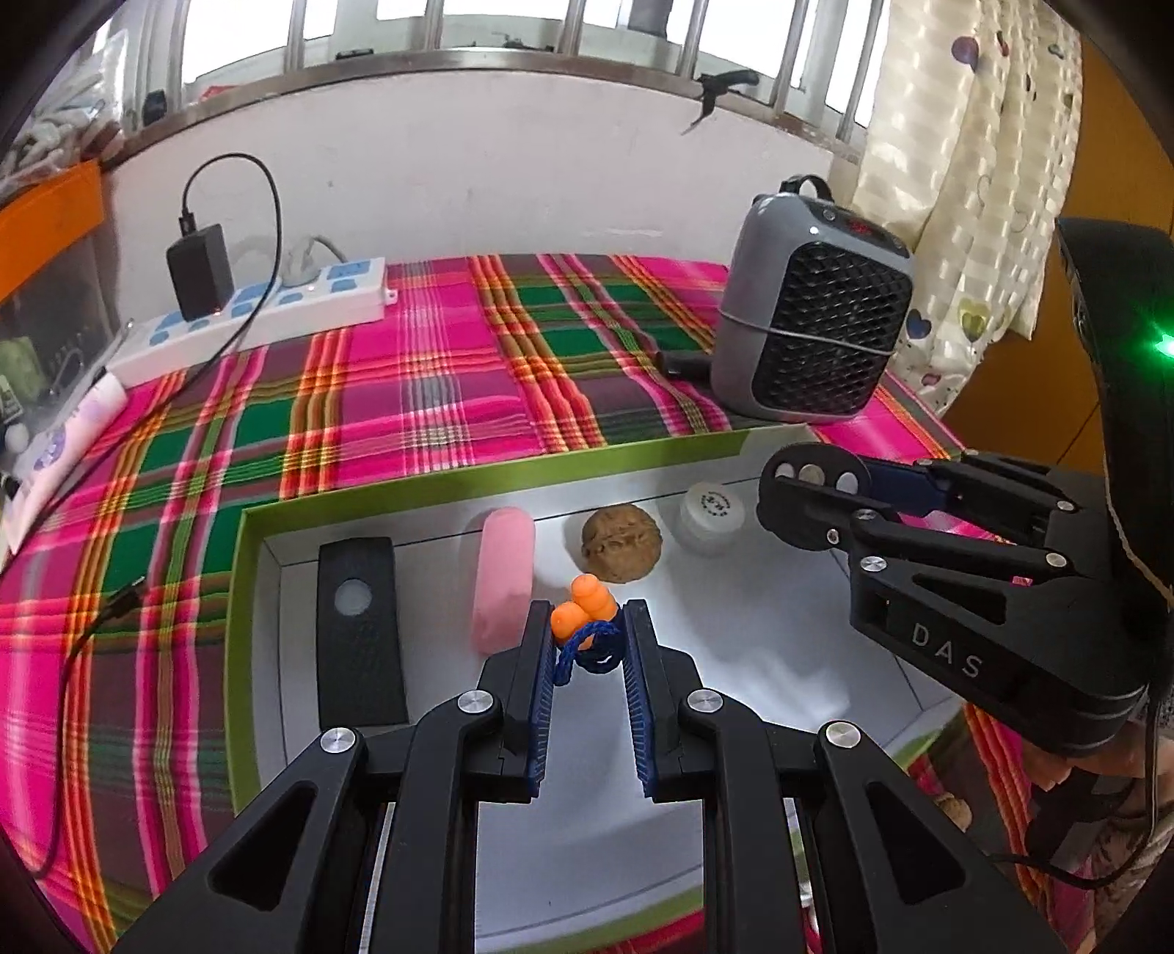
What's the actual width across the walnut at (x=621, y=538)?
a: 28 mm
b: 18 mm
a: 28 mm
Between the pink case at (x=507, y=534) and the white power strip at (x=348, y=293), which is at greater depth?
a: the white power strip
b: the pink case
a: the white power strip
